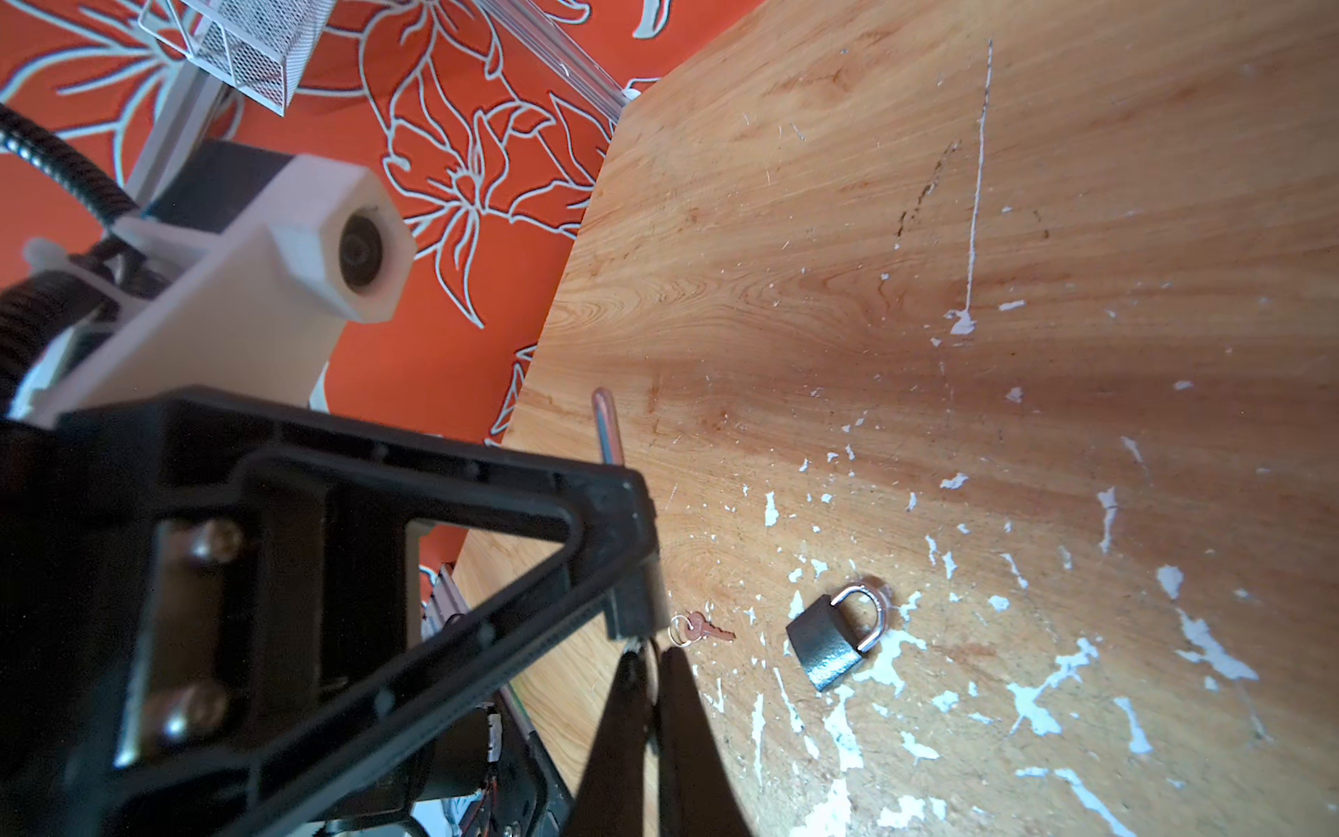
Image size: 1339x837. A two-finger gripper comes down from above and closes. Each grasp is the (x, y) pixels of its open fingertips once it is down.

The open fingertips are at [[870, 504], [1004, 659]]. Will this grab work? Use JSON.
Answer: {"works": false, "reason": "misses"}

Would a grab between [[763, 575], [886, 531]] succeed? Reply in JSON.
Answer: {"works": false, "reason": "misses"}

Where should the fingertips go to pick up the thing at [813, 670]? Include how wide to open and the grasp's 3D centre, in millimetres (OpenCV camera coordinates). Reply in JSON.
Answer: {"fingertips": [[815, 579], [881, 689]], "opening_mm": 54, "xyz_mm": [94, 104, 231]}

